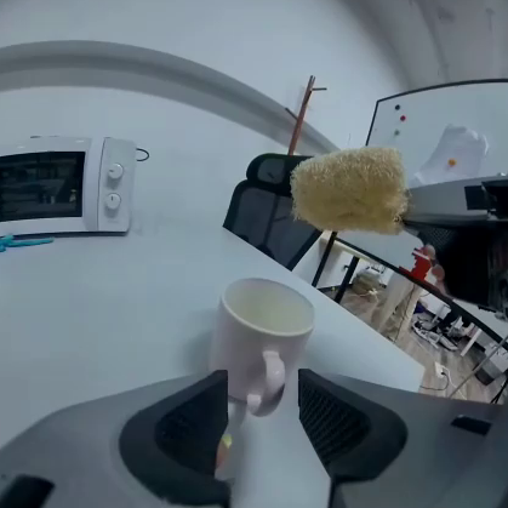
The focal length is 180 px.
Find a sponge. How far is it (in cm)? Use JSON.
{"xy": [344, 189], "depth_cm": 11.6}
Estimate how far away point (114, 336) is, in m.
0.17
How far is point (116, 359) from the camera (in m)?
0.15
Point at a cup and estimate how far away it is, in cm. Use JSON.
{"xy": [254, 344], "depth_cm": 12.0}
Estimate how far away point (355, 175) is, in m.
0.11
